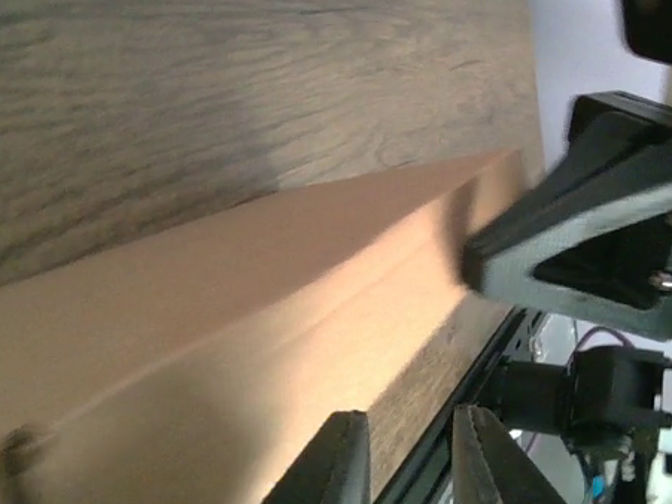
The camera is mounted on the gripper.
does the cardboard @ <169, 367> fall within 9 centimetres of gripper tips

yes

